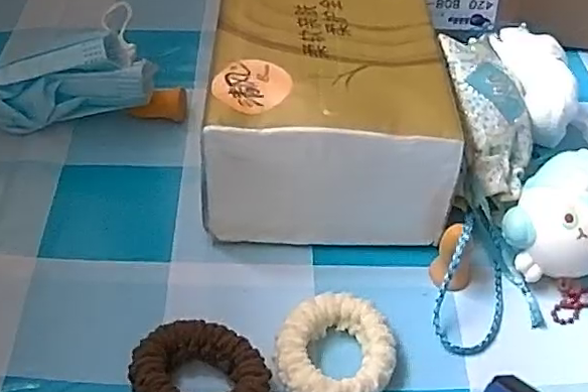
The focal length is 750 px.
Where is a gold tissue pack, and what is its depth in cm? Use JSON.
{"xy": [331, 102], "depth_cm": 27.2}
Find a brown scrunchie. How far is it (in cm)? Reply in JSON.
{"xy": [200, 376], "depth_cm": 26.2}
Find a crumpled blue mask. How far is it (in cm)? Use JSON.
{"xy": [64, 77], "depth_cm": 33.4}
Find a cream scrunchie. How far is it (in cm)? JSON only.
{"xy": [336, 351], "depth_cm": 26.9}
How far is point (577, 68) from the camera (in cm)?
39.8
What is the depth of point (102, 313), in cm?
28.2
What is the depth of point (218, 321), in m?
0.28
